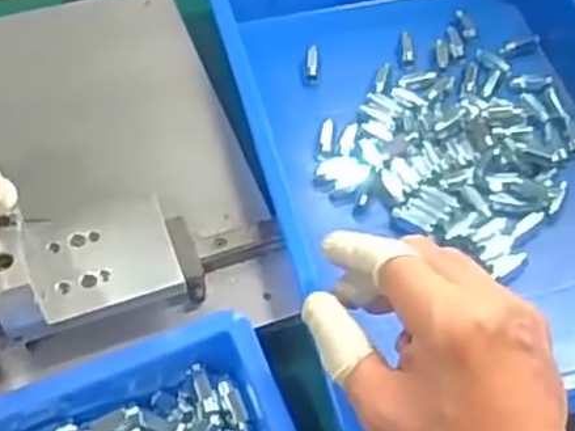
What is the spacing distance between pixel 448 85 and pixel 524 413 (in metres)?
0.29

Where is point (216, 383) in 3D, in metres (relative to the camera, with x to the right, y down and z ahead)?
(-0.036, 0.085, 0.450)

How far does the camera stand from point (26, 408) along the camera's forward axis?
0.42 metres

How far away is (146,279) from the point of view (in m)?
0.44

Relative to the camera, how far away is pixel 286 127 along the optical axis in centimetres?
56.5

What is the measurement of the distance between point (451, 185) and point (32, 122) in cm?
26.4

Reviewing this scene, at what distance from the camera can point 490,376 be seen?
13.58 inches

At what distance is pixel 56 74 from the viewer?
578 mm

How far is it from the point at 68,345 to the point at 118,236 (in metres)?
0.06

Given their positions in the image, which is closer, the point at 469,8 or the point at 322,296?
the point at 322,296

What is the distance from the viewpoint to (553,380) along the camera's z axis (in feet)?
1.21

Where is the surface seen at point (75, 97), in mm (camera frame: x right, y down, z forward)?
(-136, -76, 564)

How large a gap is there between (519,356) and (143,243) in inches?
7.90

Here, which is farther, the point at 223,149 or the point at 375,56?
the point at 375,56

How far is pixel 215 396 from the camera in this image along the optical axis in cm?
44.3

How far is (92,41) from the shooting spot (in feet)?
1.95

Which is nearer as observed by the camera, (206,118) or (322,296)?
(322,296)

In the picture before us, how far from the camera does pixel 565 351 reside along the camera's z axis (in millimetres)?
482

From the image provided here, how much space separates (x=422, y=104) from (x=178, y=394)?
0.833 feet

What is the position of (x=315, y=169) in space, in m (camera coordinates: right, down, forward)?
(0.018, -0.029, 0.544)

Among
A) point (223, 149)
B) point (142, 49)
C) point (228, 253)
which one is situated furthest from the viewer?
point (142, 49)

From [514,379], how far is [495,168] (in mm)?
215

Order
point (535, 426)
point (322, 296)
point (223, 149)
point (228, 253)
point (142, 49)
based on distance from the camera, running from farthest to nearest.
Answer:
point (142, 49) → point (223, 149) → point (228, 253) → point (322, 296) → point (535, 426)
